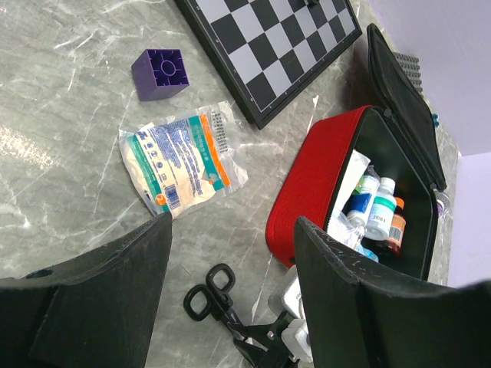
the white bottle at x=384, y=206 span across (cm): 3.5
